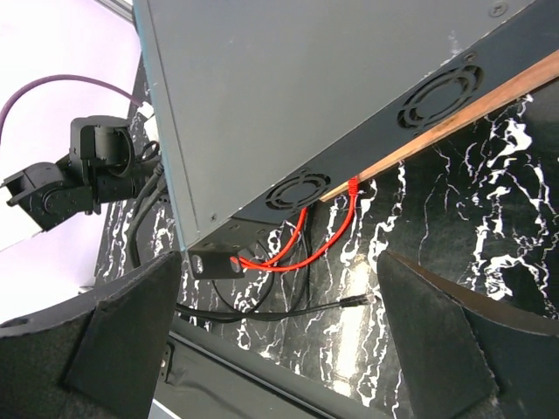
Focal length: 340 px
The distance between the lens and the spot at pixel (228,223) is 18.9 cm.
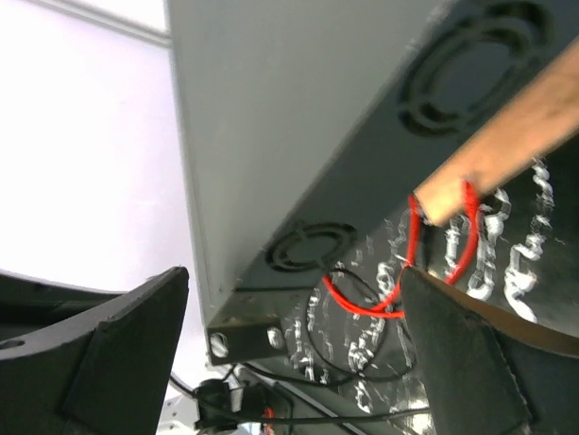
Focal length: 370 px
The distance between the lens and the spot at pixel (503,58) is 8.5 cm.
